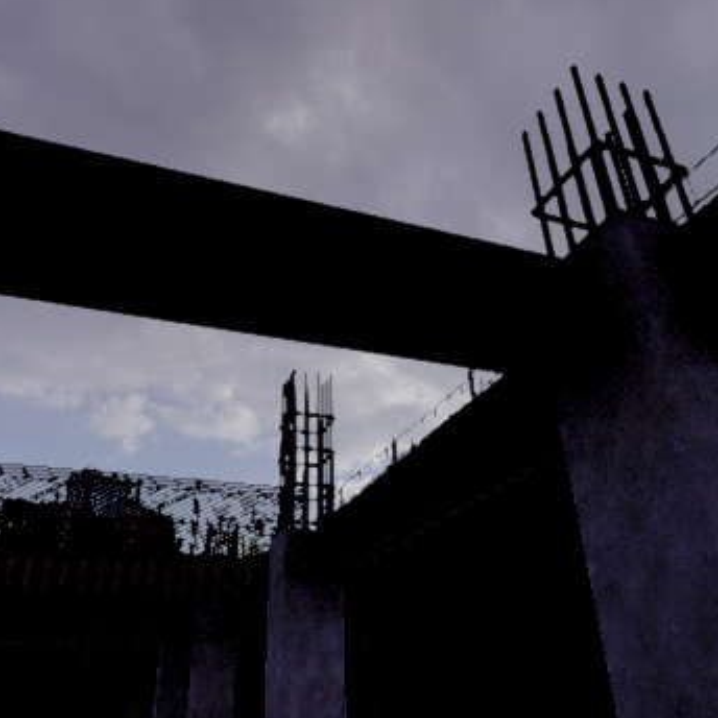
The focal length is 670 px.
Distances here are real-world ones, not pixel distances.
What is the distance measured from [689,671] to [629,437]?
766 millimetres

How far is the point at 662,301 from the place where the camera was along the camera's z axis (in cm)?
251

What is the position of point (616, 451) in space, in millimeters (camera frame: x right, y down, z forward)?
(964, 341, 2512)

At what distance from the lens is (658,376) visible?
236cm

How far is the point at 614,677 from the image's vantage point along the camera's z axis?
2.38 metres

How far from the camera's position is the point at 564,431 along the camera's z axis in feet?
9.24

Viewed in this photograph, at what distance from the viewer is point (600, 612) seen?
2486 millimetres

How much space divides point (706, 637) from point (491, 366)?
113 cm

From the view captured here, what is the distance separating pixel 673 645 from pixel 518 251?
1.44 m

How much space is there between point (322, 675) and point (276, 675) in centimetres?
43

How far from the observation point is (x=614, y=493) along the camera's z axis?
2495mm

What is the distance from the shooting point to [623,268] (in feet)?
8.55

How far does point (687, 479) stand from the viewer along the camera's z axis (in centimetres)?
219

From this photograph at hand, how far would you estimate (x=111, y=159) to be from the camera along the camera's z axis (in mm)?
2090

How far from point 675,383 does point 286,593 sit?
5.00m

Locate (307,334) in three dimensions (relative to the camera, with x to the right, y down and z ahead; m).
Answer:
(-0.18, -0.09, 2.38)

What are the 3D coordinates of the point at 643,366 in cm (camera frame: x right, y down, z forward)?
(104, 2, 244)
